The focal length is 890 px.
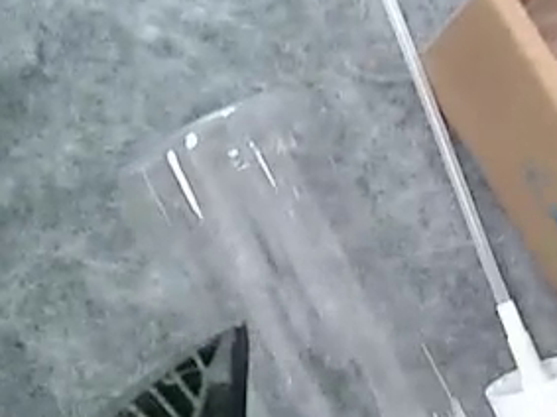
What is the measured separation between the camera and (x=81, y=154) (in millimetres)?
236

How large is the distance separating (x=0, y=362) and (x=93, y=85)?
75mm

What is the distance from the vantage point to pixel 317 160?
0.784ft

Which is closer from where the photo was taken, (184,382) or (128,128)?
(184,382)

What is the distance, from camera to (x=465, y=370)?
232 mm

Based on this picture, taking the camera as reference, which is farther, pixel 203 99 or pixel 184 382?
pixel 203 99

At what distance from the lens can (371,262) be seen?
0.234 meters

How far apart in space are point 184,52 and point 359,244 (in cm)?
7.2

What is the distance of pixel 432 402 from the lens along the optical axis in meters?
0.227

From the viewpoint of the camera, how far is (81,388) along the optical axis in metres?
0.220

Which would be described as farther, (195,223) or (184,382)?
(195,223)

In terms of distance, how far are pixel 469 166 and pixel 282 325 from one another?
0.227 ft

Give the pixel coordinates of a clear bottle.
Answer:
[308, 339]

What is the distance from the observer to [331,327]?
0.223 meters

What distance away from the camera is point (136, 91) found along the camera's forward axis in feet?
0.792

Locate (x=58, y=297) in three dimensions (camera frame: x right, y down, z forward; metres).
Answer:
(-0.055, 0.022, 0.226)

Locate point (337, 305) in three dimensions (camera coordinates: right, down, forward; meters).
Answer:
(0.015, 0.025, 0.225)

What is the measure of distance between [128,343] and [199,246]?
3.0 centimetres
